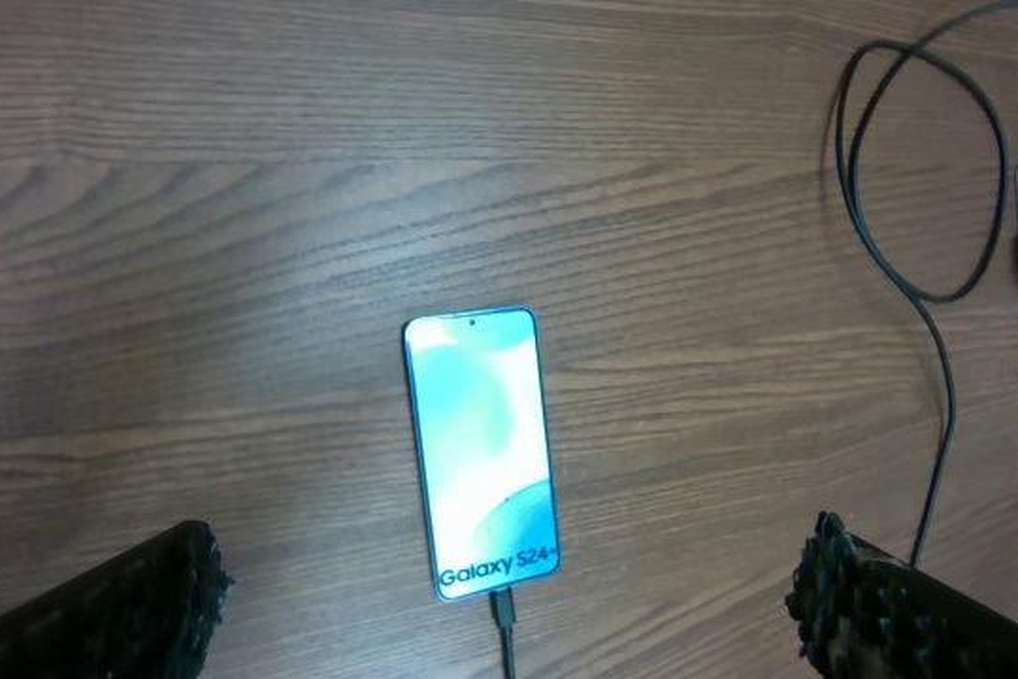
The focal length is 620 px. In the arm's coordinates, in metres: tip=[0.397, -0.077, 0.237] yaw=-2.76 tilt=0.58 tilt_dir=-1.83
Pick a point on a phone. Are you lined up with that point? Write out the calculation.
Phone: pixel (474, 347)
Going straight down, the gripper lands at: (347, 401)
Gap right in the picture ≈ 0.067 m
Gap up in the picture ≈ 0.029 m
Picture right, in the arm's axes = (cos(yaw), sin(yaw)) = (cos(-2.76), sin(-2.76)) = (-0.928, -0.372)
Picture up, in the arm's axes = (-sin(yaw), cos(yaw)) = (0.372, -0.928)
Move = gap right · picture right + gap up · picture up = 0.067 · (-0.928, -0.372) + 0.029 · (0.372, -0.928) = (-0.051, -0.052) m
Target = tip + move = (0.397, -0.077) + (-0.051, -0.052) = (0.346, -0.129) m
Length of the move = √((-0.051)² + (-0.052)²) = 0.073 m
Lined up (within 0.02 m)? 0.073 ≥ 0.02, so no
